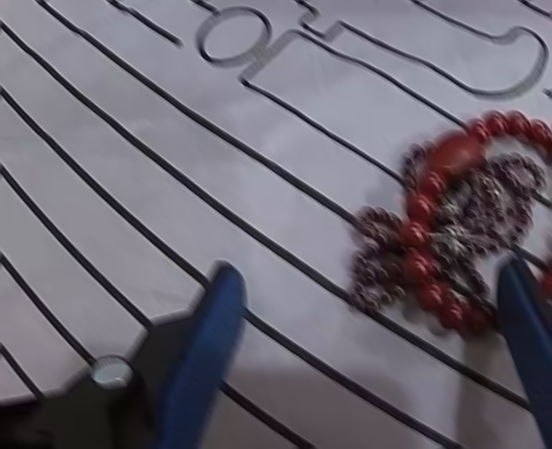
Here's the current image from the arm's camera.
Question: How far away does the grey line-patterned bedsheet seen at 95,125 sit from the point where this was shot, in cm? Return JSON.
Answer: {"estimate_cm": 16.3}

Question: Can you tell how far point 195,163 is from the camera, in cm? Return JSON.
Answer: {"estimate_cm": 15.3}

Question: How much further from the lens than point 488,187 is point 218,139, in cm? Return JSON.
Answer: {"estimate_cm": 2.3}

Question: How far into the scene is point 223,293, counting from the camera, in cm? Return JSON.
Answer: {"estimate_cm": 10.9}

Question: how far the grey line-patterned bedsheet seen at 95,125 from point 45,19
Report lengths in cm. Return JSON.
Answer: {"estimate_cm": 6.6}

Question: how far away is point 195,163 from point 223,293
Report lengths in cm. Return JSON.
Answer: {"estimate_cm": 5.6}

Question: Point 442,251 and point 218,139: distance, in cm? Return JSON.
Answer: {"estimate_cm": 7.4}

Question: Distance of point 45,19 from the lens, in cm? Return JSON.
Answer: {"estimate_cm": 18.7}

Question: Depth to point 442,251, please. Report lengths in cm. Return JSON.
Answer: {"estimate_cm": 12.3}

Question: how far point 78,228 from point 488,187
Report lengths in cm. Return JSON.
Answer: {"estimate_cm": 11.8}

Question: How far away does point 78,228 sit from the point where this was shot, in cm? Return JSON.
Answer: {"estimate_cm": 14.8}

